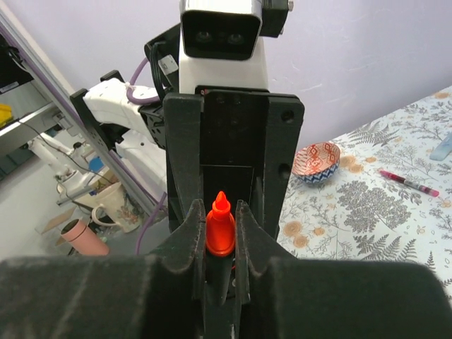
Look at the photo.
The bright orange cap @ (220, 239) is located 30 mm from the end effector's fingertips.
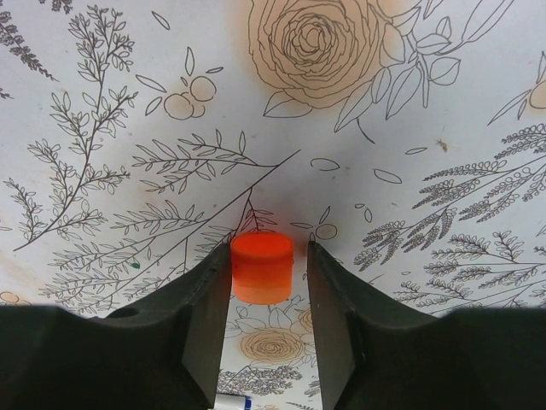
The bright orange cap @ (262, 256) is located 14 mm from the end effector's fingertips.
